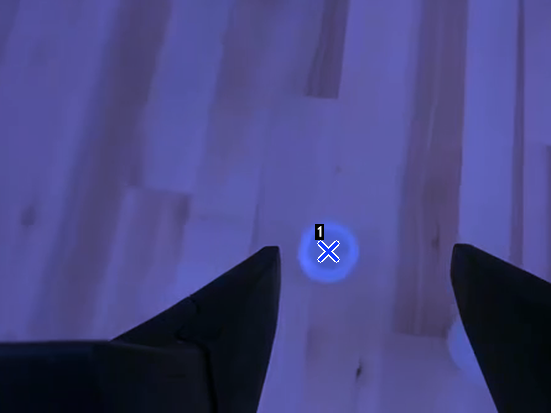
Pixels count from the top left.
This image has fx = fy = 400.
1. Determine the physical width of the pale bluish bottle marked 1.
3 cm
